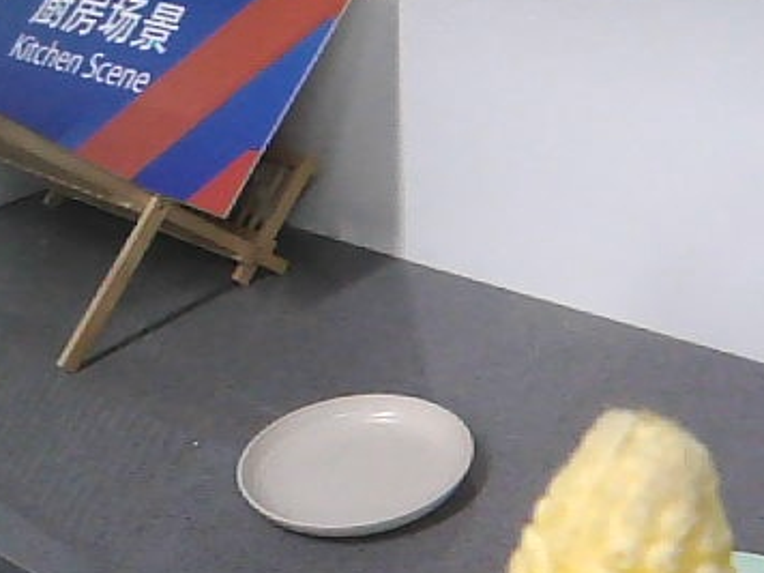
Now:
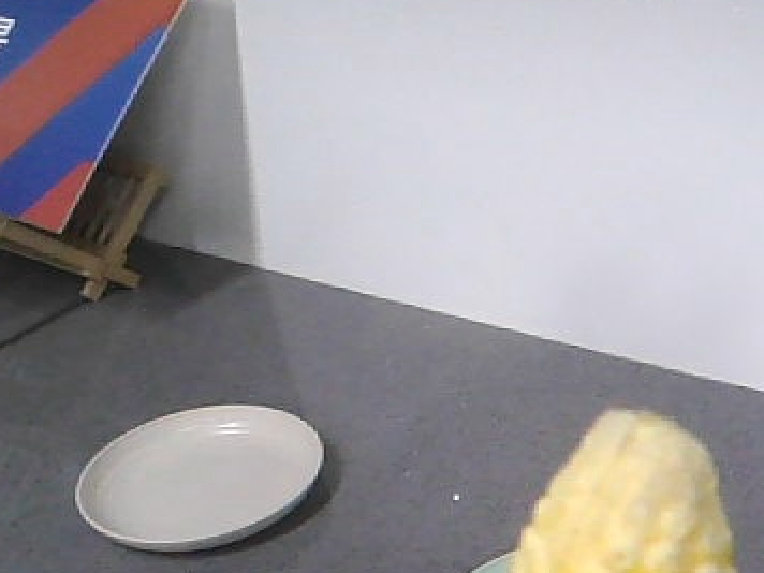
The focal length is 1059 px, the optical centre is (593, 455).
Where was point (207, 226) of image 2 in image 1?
[351, 216]
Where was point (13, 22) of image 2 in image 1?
[184, 10]
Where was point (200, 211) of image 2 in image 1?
[347, 201]
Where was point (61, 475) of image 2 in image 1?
[217, 455]
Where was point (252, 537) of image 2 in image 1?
[404, 526]
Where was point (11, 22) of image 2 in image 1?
[182, 9]
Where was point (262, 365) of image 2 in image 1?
[407, 356]
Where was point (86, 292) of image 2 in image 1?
[237, 277]
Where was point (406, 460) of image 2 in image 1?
[551, 457]
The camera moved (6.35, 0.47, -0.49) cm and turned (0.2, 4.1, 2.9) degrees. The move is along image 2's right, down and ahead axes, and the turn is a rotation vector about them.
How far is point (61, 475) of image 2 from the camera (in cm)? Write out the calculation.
In image 1: (217, 455)
Lens distortion: small
Without the rotation = (217, 455) rotated by (-0.2, -4.1, -2.9) degrees = (130, 480)
Disparity in x = 130 - 61 = 69 px
Pixels from centre = 130 - 593 = -463 px
Depth = (focal length × move right - pixels from centre × move ahead) / disparity = (1059 × 6.35 - (-463) × (-0.49)) / 69 = (6724.65 - 226.87) / 69 = 6497.78 / 69 = 94.2 cm
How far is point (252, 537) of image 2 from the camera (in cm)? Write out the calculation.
In image 1: (404, 526)
Lens distortion: small
Without the rotation = (404, 526) rotated by (-0.2, -4.1, -2.9) degrees = (329, 542)
Disparity in x = 329 - 252 = 77 px
Pixels from centre = 329 - 593 = -264 px
Depth = (focal length × move right - pixels from centre × move ahead) / disparity = (1059 × 6.35 - (-264) × (-0.49)) / 77 = (6724.65 - 129.36) / 77 = 6595.29 / 77 = 85.7 cm
